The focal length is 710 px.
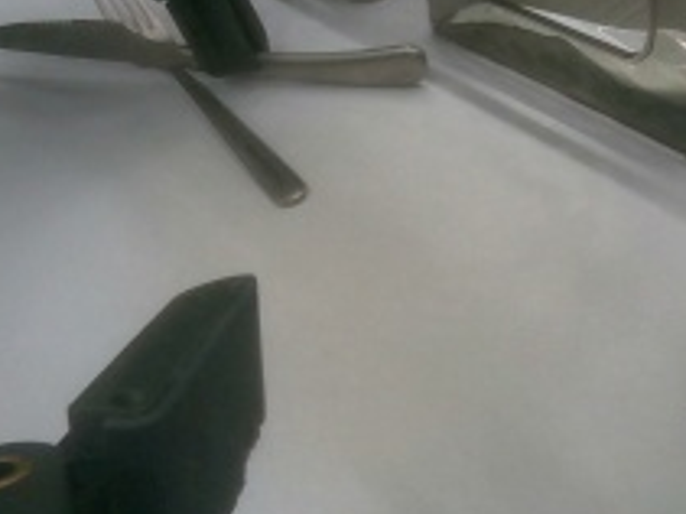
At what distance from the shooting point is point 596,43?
242 millimetres

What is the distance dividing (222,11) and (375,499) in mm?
207

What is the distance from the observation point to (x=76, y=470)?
6.9 centimetres

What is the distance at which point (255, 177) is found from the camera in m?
0.279

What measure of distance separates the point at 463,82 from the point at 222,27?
10.2 cm

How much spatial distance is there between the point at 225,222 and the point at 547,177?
0.119 metres

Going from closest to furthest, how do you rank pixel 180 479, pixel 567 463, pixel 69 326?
pixel 180 479
pixel 567 463
pixel 69 326

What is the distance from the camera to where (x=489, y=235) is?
0.779 feet

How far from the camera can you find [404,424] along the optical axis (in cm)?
19.8

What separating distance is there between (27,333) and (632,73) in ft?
0.740

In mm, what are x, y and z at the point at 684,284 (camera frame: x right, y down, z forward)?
(105, 9, 208)

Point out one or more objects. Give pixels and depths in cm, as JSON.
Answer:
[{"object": "steel knife", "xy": [79, 40], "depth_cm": 36.2}, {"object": "slim steel handle", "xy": [251, 154], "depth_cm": 28.8}]

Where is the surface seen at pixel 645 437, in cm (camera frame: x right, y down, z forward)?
(8.1, 4.8, 18.0)

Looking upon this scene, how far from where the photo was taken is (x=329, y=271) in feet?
0.792

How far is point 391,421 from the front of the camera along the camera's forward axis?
0.656ft

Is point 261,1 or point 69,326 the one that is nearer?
point 69,326

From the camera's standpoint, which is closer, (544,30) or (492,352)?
(492,352)

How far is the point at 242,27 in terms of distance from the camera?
30.8 centimetres
